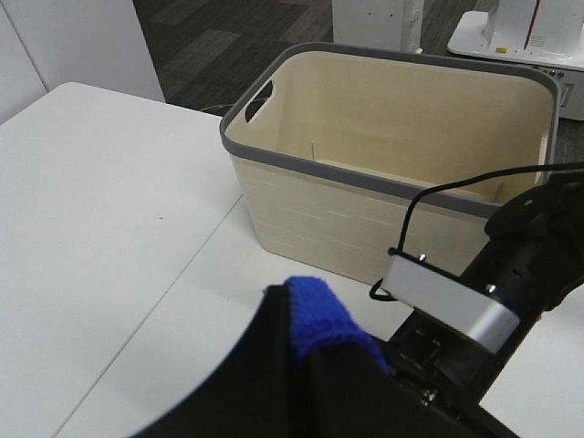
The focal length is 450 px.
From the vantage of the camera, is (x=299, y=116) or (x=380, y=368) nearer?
(x=380, y=368)

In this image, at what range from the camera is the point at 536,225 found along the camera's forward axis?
33.1 centimetres

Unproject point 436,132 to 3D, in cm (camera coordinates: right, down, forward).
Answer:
(21.1, -9.6, 65.3)

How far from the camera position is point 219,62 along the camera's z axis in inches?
100.09

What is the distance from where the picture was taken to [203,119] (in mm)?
916

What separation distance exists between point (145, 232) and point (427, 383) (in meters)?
0.521

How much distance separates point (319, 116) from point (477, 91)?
238mm

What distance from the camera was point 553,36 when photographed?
1.767 m

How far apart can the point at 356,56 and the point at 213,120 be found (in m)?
0.373

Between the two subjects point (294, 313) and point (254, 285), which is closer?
point (294, 313)

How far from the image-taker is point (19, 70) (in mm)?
983

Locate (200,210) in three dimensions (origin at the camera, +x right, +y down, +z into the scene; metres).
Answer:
(-0.147, 0.018, 0.735)

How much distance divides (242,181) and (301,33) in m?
2.351

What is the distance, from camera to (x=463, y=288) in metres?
0.320

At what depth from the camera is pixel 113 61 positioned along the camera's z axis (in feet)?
4.037

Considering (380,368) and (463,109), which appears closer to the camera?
(380,368)

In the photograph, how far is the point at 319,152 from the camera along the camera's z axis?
768mm

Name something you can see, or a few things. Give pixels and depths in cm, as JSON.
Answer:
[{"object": "dark floor", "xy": [228, 36], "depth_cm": 274.8}]
